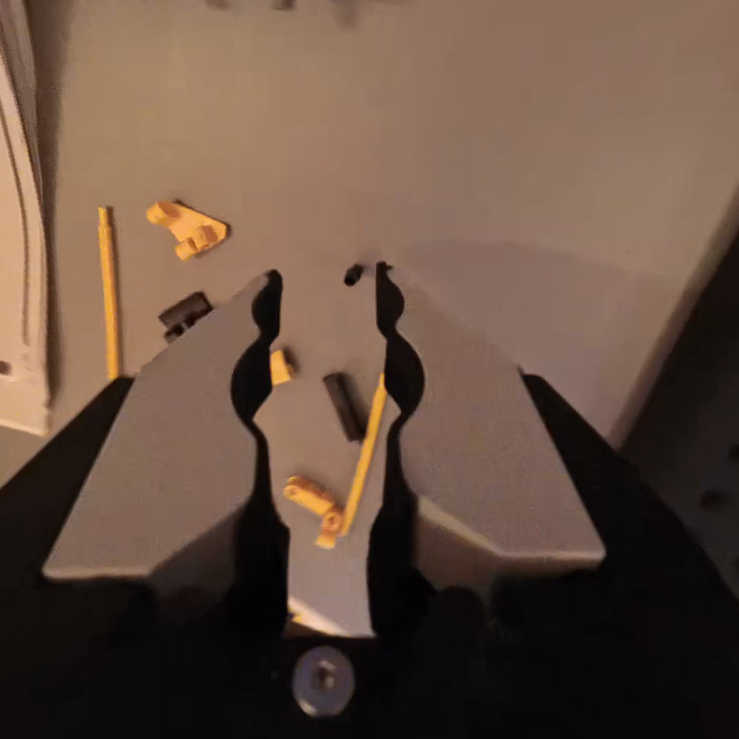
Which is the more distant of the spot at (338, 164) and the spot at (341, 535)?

The spot at (341, 535)

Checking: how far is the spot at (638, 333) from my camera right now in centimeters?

About 20.1 centimetres

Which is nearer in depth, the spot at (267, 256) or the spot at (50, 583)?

The spot at (50, 583)

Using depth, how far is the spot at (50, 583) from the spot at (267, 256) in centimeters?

About 16.2 centimetres

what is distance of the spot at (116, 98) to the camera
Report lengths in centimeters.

About 18.7 centimetres

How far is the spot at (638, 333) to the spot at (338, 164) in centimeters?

About 13.0 centimetres

